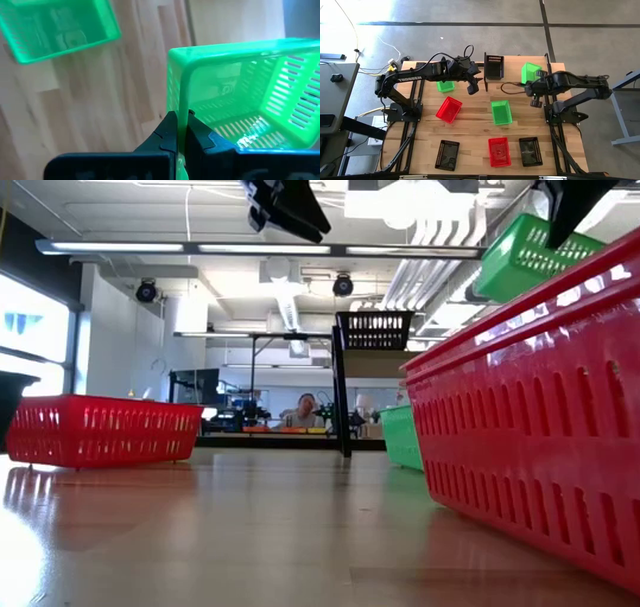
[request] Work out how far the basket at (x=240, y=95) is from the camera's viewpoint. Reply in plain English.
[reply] The basket at (x=240, y=95) sits about 178mm away.
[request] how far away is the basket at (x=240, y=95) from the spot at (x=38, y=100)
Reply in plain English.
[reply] About 327mm apart.
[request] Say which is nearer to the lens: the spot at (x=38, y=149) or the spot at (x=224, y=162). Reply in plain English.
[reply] Closer: the spot at (x=224, y=162)
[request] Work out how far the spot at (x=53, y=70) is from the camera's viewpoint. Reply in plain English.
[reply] Close to 294mm.
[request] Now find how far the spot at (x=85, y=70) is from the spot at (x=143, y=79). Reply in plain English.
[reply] Around 120mm.
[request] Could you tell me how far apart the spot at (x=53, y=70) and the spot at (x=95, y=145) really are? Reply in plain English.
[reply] I'd say 168mm.
